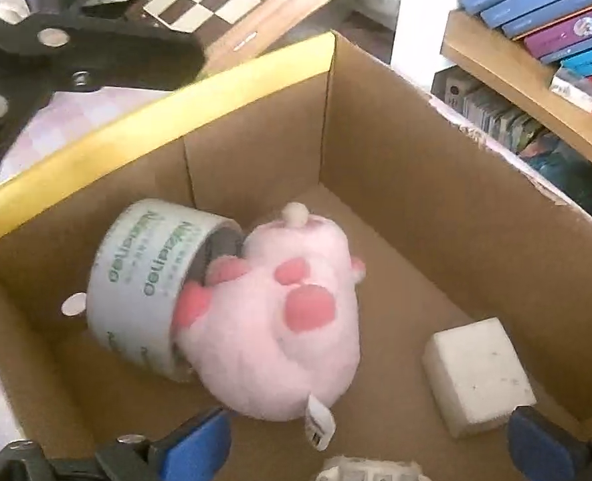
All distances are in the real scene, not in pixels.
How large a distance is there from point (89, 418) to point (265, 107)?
0.624ft

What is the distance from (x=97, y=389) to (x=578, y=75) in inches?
16.90

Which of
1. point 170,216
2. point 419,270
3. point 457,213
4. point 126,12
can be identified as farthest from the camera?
point 126,12

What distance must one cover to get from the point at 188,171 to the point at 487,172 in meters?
0.15

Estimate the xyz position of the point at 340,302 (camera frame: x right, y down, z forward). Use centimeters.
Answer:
(1.8, 2.5, 20.2)

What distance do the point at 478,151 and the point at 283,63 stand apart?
0.11 m

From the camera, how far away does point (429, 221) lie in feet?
0.87

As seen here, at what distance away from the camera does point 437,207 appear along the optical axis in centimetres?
25.4

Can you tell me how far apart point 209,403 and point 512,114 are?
375mm

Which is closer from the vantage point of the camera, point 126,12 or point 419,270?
point 419,270

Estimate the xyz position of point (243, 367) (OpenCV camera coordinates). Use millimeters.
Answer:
(-22, 51, 197)

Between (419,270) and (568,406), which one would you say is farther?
(419,270)

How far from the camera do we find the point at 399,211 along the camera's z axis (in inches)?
11.14

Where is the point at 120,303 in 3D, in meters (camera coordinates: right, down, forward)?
(-0.077, 0.026, 0.207)

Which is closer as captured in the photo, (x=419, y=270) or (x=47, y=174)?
(x=47, y=174)

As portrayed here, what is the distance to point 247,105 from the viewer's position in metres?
0.25

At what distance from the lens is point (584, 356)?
0.21m

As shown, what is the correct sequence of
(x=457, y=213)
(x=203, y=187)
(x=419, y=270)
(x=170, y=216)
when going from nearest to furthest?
1. (x=170, y=216)
2. (x=457, y=213)
3. (x=203, y=187)
4. (x=419, y=270)

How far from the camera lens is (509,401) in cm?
21.7

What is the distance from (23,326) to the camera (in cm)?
21.5

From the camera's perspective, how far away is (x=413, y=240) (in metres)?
0.29

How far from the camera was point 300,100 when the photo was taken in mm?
275

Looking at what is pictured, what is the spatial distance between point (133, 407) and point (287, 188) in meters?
0.16
